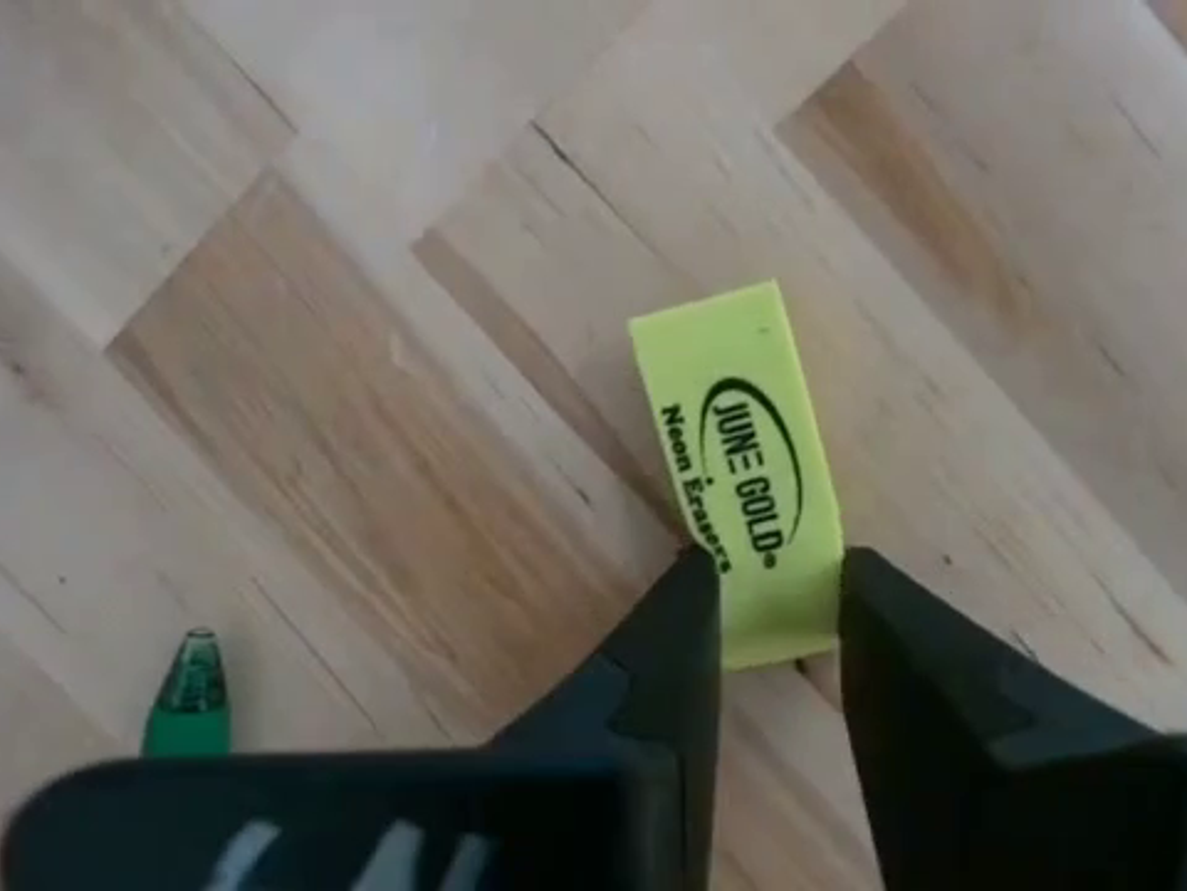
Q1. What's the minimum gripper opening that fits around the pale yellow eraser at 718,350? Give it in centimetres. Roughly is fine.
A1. 2

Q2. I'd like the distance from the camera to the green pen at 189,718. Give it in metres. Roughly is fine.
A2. 0.11

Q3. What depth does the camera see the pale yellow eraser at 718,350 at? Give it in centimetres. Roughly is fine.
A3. 9

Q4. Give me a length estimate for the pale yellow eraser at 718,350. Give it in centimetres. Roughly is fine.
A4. 5

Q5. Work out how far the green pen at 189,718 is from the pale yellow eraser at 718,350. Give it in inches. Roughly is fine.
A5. 4

